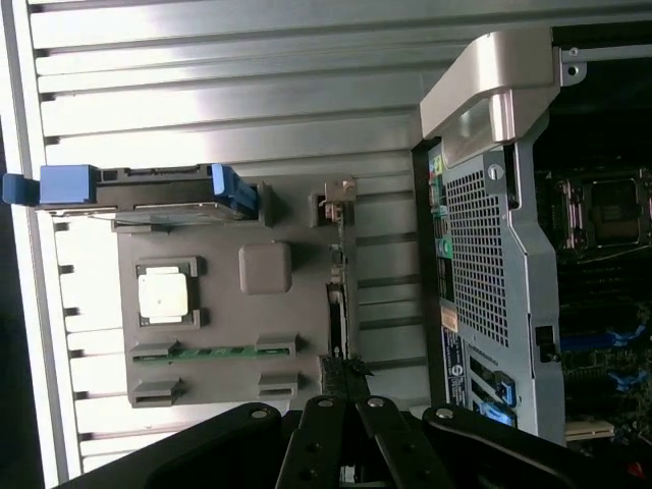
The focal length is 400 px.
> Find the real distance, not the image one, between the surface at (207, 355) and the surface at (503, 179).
273 millimeters
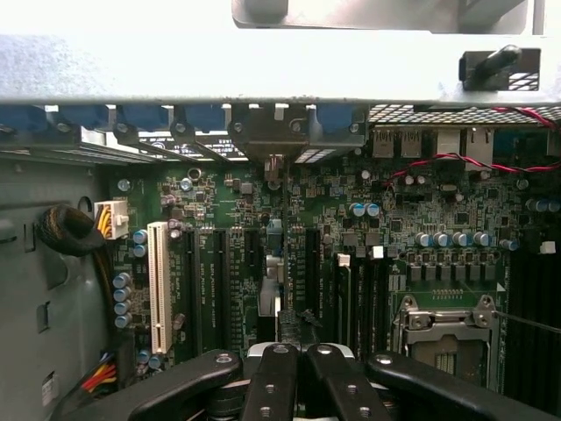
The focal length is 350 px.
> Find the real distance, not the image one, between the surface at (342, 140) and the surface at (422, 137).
117 millimeters
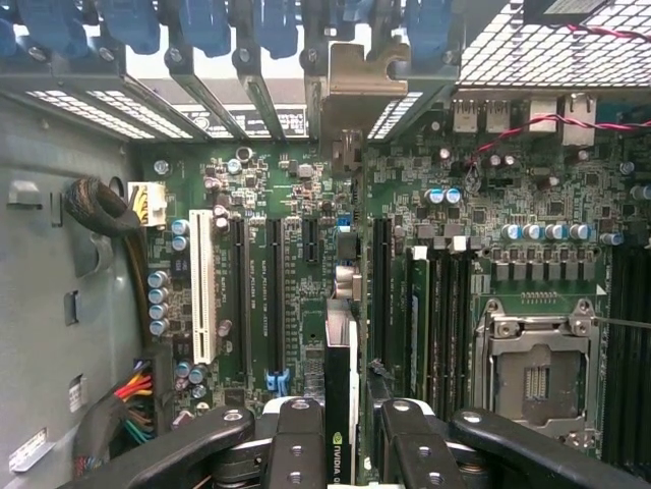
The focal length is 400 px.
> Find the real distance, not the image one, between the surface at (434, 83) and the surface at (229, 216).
141 millimeters
